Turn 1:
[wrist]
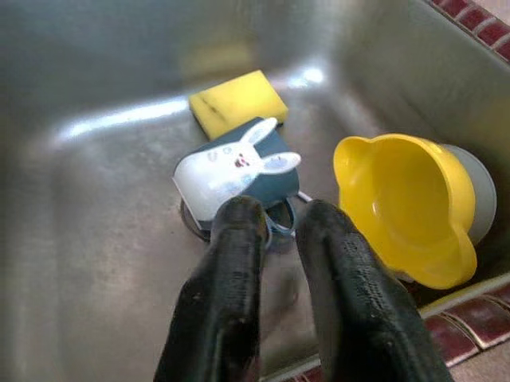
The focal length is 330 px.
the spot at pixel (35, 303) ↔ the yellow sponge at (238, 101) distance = 252 millimeters.
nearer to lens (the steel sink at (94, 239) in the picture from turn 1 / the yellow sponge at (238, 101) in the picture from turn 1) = The steel sink.
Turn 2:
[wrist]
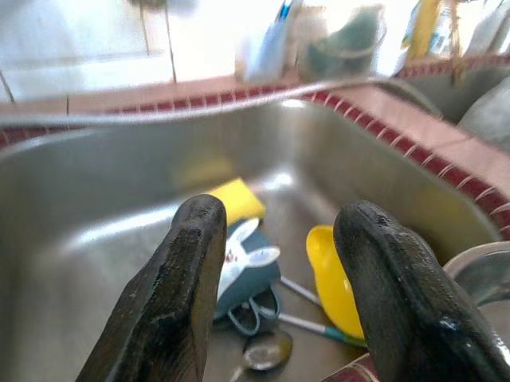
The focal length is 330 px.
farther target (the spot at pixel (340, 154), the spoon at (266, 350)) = The spot at pixel (340, 154).
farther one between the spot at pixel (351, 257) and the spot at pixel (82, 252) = The spot at pixel (82, 252).
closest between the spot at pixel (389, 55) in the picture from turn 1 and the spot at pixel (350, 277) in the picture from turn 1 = The spot at pixel (350, 277) in the picture from turn 1.
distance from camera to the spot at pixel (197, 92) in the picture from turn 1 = 354 millimeters.
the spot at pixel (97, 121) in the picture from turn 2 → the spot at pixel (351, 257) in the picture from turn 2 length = 316 millimeters.
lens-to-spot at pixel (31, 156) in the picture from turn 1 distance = 292 millimeters.
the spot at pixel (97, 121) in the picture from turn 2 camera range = 327 millimeters.
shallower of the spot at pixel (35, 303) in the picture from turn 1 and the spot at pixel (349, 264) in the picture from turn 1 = The spot at pixel (349, 264) in the picture from turn 1.
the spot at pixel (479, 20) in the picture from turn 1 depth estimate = 230 millimeters.
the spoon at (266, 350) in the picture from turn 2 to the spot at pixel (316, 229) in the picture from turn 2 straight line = 131 millimeters.
